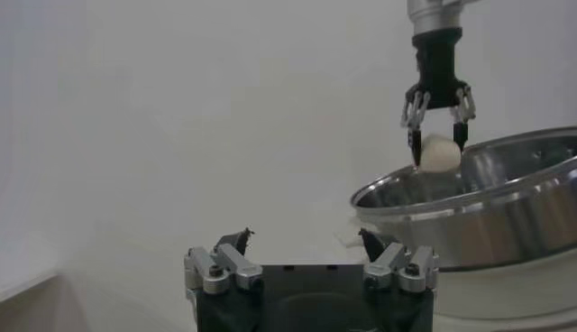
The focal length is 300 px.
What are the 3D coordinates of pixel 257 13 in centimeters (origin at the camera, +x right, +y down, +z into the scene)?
(-6.9, -32.3, 62.2)

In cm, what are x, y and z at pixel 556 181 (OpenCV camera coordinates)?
(22.2, 1.2, 24.4)

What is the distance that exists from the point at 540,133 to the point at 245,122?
1.653 feet

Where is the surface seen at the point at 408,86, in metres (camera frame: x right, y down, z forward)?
(0.260, -0.177, 0.647)

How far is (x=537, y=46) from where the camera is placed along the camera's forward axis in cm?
65.8

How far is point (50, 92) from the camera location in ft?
2.034

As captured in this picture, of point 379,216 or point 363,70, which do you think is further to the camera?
point 363,70

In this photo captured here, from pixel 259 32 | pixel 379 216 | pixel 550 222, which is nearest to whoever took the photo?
pixel 550 222

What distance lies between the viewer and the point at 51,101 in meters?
0.622

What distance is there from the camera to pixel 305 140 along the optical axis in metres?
0.648

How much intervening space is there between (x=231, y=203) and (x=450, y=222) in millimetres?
474

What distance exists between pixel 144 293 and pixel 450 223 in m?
0.663

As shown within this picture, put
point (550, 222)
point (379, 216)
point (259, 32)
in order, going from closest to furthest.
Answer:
point (550, 222) < point (379, 216) < point (259, 32)

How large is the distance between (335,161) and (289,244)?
0.213 metres

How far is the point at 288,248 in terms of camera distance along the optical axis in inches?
26.45

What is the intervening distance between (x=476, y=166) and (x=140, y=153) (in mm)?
647

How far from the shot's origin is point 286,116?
25.30 inches

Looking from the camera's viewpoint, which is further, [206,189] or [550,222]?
[206,189]

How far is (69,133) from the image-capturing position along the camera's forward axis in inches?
24.79

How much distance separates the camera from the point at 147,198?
649 mm

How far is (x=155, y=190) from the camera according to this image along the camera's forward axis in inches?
25.52

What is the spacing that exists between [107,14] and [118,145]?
10.65 inches

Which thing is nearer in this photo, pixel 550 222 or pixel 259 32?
pixel 550 222
